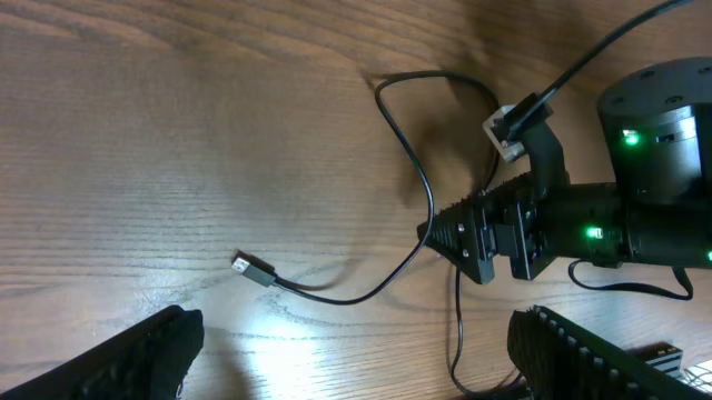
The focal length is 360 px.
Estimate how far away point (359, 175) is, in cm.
34.7
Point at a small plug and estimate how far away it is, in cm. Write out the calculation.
Location: (250, 267)
Endpoints: (234, 259), (275, 279)
Span in pixels = √((275 - 234)² + (279 - 259)²) = 46 px
Physical span ≈ 4.0 cm
Distance from the camera = focal length · physical span / span in pixels = 360 · 4.0 / 46 = 31.3 cm
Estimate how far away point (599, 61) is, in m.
0.433
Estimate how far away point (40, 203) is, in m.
0.261
